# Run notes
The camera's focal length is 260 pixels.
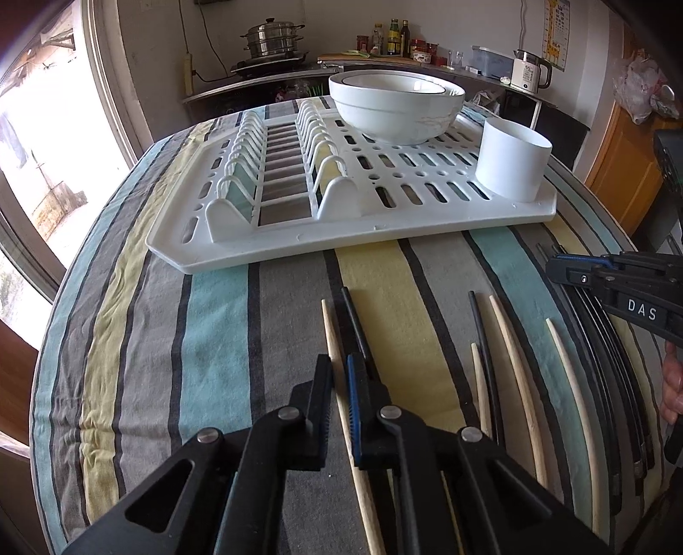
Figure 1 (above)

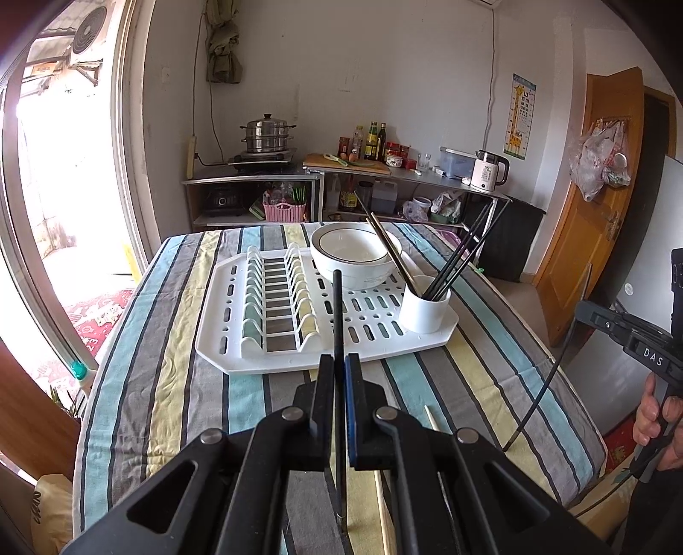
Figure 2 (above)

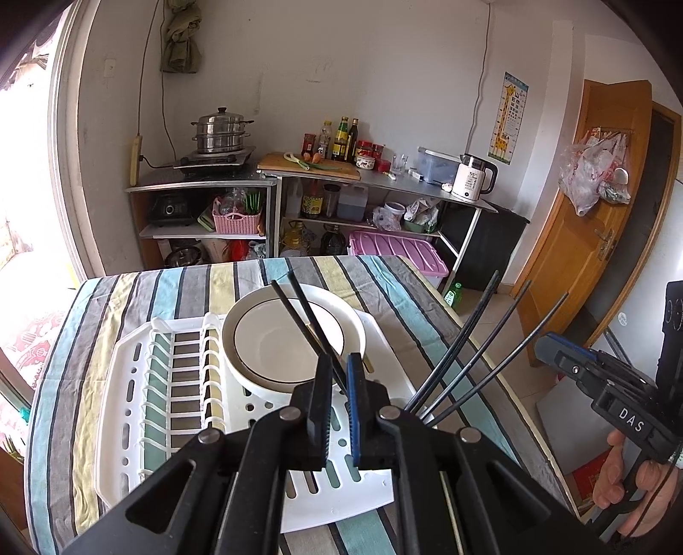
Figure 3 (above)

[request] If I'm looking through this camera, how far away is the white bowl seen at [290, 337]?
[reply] Maybe 29.7cm.
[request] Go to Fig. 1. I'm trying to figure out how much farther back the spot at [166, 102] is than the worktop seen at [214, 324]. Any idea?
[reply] by 57.3cm
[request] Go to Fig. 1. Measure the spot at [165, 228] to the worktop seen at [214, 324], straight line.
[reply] 10.5cm or so.
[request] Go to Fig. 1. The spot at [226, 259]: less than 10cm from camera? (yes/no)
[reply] no
